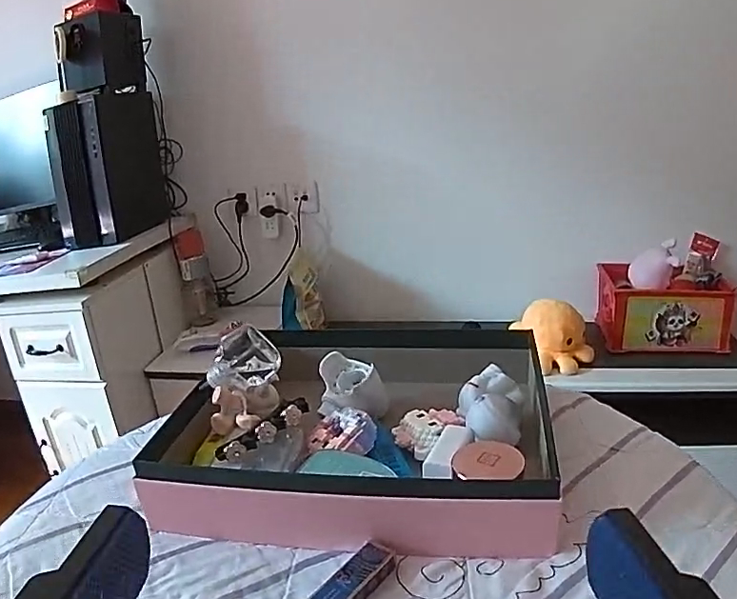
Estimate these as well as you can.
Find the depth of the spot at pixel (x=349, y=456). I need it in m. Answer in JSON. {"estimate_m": 0.382}
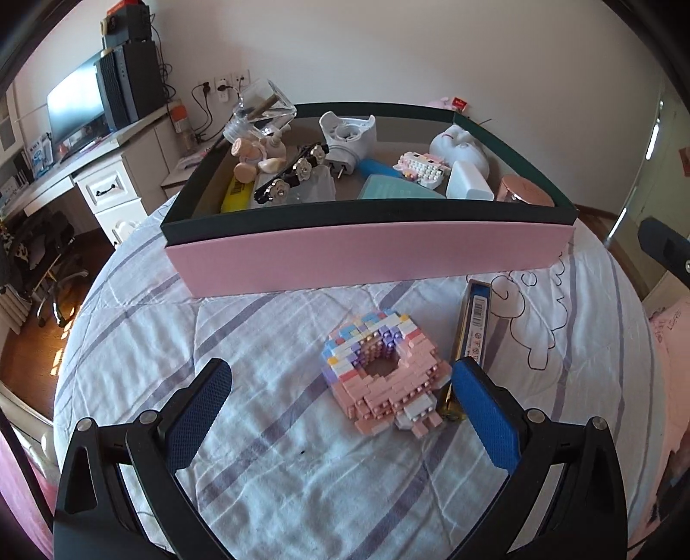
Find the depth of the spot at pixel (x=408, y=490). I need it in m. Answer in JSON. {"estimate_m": 0.086}
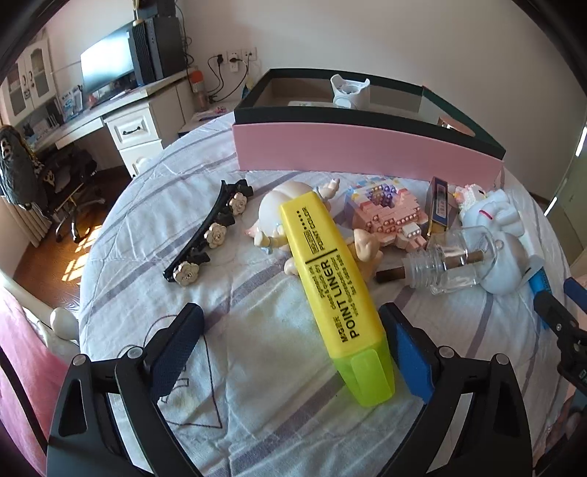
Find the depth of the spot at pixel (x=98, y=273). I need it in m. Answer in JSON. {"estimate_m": 0.122}
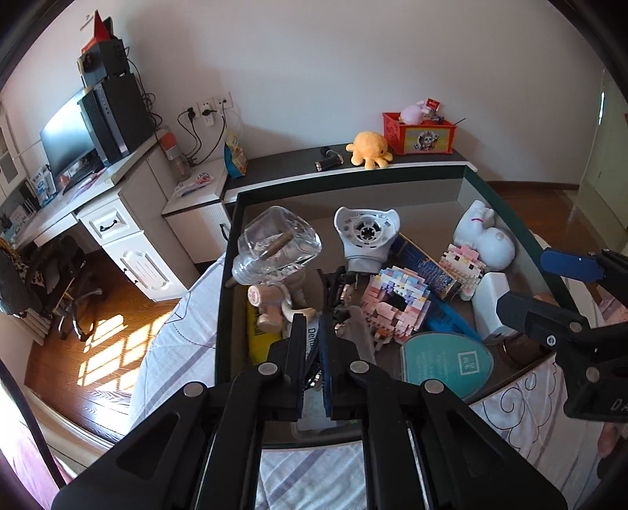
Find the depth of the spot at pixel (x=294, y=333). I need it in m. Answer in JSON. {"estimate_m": 0.095}
